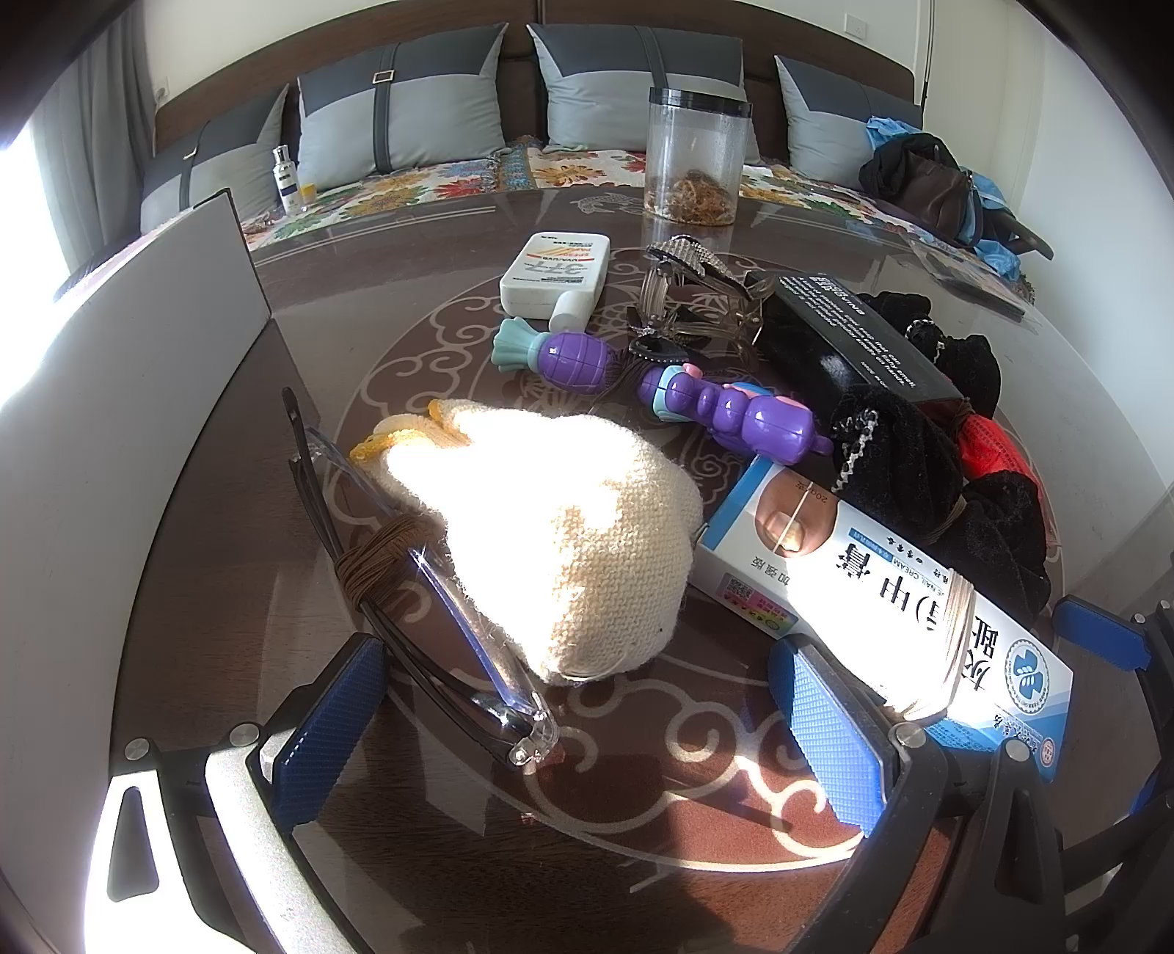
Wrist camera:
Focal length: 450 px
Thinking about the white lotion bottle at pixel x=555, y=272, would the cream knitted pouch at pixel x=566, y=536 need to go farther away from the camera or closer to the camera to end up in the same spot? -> farther
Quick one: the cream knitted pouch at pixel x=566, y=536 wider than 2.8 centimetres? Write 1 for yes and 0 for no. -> 1
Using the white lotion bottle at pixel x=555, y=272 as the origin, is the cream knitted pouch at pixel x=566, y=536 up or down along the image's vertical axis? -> down
